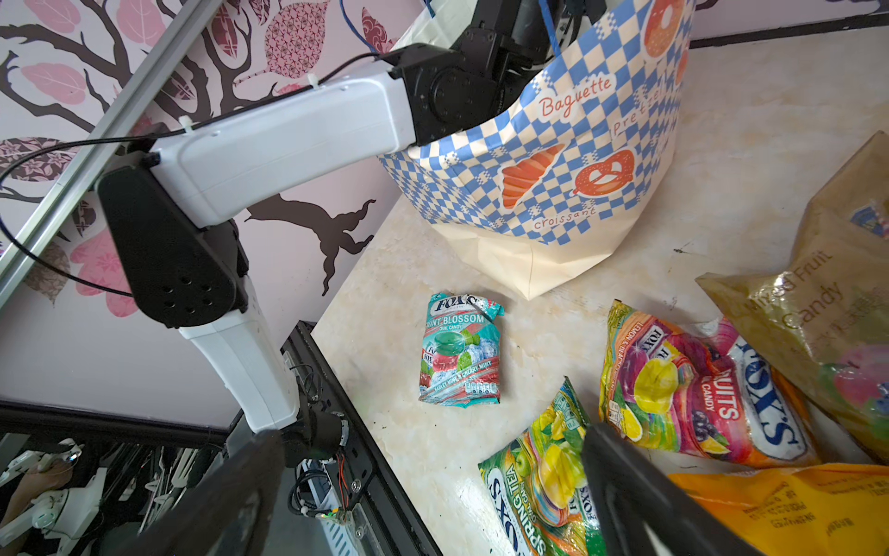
By how much should the gripper move forward to bring its tips level with the yellow bag at (x=798, y=510) (centimeters)? -> about 4.1 cm
Where do I need to move, side to side and up and down, to be pointing at the yellow bag at (x=798, y=510) (centimeters)? -> 22.0 cm to the right, then 12.0 cm down
